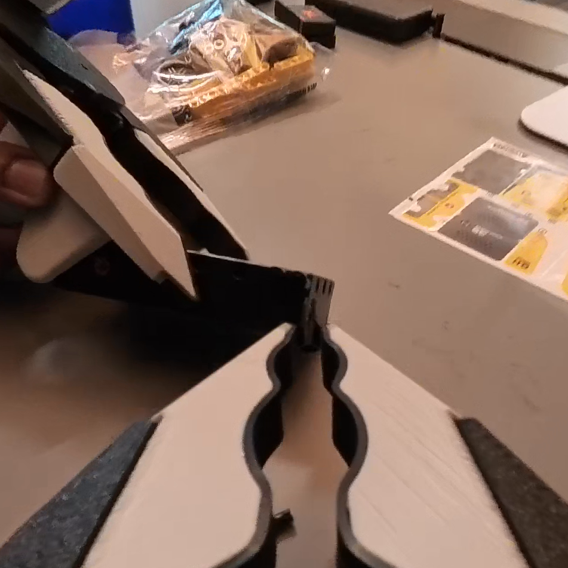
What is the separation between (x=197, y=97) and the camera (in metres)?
0.386

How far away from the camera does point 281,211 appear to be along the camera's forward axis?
314 mm

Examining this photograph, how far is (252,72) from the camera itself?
403 mm

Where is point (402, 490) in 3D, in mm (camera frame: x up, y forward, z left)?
(-35, 74, -20)

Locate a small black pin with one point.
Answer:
(310, 322)

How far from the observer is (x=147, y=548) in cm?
6.6

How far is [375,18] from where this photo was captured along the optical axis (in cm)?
52.4

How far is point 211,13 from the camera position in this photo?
0.430m

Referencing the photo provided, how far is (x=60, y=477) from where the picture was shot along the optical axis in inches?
7.20

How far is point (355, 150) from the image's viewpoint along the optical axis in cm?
36.9
